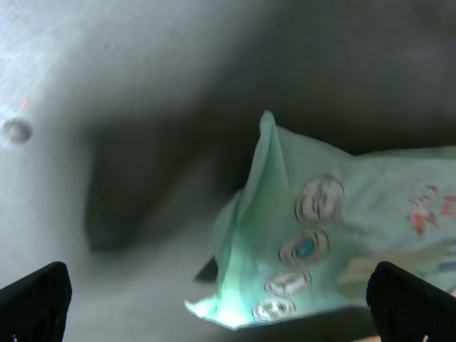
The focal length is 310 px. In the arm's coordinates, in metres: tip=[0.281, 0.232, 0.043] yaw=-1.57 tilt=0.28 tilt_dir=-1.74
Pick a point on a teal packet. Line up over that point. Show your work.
Teal packet: at (333, 212)
Going straight down, the gripper lands at: (197, 237)
Gap right in the image ≈ 0.032 m
Gap up in the image ≈ 0.026 m
Image right, in the arm's axes = (cos(yaw), sin(yaw)) = (cos(-1.57), sin(-1.57)) = (0.001, -1.000)
Image up, in the arm's axes = (-sin(yaw), cos(yaw)) = (1.000, 0.001)
Move = gap right · image right + gap up · image up = 0.032 · (0.001, -1.000) + 0.026 · (1.000, 0.001) = (0.026, -0.032) m
New position = tip + move = (0.281, 0.232) + (0.026, -0.032) = (0.307, 0.200) m
Distance to move = √(0.026² + (-0.032)²) = 0.041 m
Already lined up (within 0.02 m)? 0.041 ≥ 0.02, so no
